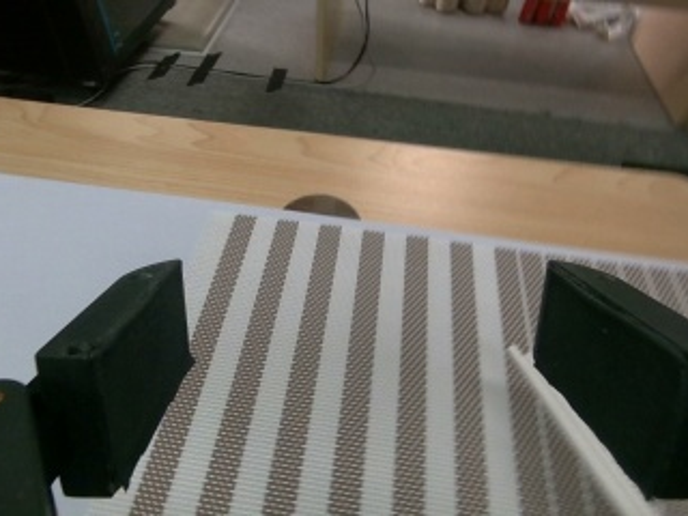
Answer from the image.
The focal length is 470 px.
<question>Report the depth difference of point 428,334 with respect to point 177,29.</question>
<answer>approximately -150.6 cm</answer>
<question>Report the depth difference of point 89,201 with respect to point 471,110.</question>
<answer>approximately -125.1 cm</answer>
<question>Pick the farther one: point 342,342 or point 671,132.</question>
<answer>point 671,132</answer>
